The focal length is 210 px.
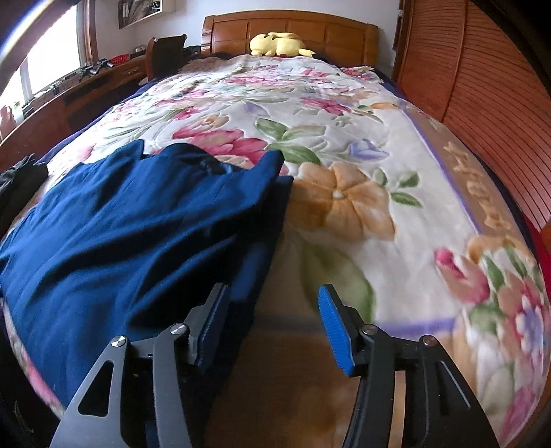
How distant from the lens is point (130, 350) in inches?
2.41

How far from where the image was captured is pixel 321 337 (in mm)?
162

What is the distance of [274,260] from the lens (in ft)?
0.689

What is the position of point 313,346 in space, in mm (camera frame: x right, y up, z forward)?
(32, -94, 157)

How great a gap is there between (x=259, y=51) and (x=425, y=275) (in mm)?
1625

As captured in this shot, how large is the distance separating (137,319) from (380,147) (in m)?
0.482

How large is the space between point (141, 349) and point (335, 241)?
21.0cm

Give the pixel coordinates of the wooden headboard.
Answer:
(290, 27)

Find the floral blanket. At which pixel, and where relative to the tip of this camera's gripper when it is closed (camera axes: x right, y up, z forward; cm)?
(344, 206), offset (9.0, 7.1, 13.5)

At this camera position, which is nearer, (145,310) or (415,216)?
(145,310)

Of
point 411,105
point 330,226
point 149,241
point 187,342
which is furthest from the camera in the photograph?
point 411,105

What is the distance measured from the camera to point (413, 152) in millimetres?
369

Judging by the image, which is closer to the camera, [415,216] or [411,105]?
[415,216]

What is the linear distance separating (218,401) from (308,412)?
0.230 ft

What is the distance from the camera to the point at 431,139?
399mm

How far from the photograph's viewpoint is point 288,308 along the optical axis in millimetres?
178

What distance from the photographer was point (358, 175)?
31.1cm

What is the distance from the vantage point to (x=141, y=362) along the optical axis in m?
0.060

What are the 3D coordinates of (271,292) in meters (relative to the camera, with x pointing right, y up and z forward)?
(-0.002, -0.053, 0.188)
